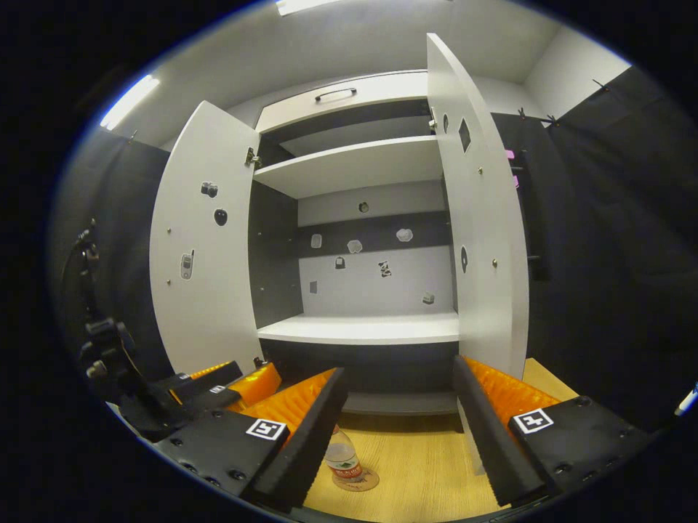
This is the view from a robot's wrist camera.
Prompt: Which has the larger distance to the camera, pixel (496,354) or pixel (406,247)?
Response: pixel (406,247)

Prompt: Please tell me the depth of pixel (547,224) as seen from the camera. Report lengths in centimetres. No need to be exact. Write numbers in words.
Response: seventy-two centimetres

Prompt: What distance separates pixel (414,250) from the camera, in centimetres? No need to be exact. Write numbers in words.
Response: seventy-seven centimetres

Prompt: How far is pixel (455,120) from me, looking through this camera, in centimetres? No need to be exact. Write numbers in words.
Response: twenty-four centimetres

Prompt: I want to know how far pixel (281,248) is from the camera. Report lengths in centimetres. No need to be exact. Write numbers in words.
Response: seventy-five centimetres

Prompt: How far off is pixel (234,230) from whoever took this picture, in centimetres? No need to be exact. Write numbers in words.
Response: fifty-two centimetres

